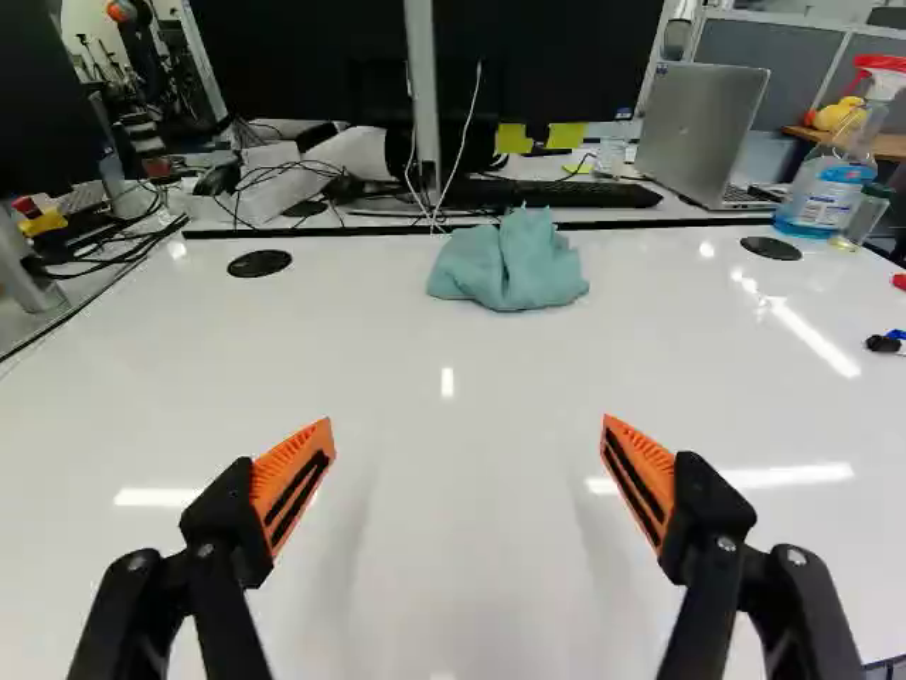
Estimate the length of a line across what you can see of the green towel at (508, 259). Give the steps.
Physical size ≈ 21.4 cm
Endpoints: (431, 267), (577, 253)
Apparent size = √((577 - 431)² + (267 - 253)²) = 147 px
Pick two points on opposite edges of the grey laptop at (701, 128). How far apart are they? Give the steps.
Physical size ≈ 25.3 cm
Endpoints: (700, 205), (703, 64)
Apparent size = √((703 - 700)² + (205 - 64)²) = 141 px
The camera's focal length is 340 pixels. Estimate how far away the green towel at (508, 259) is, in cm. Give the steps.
Distance = focal length × physical size / apparent size = 340 × 21.4 / 147 = 49.5 cm
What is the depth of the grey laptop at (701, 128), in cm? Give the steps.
Distance = focal length × physical size / apparent size = 340 × 25.3 / 141 = 61.0 cm
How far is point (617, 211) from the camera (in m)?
0.665
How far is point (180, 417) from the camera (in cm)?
29.0
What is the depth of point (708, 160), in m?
0.641
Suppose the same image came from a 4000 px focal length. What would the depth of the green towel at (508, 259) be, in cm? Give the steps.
Distance = focal length × physical size / apparent size = 4000 × 21.4 / 147 = 582.3 cm
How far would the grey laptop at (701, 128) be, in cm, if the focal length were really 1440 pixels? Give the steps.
Distance = focal length × physical size / apparent size = 1440 × 25.3 / 141 = 258.4 cm
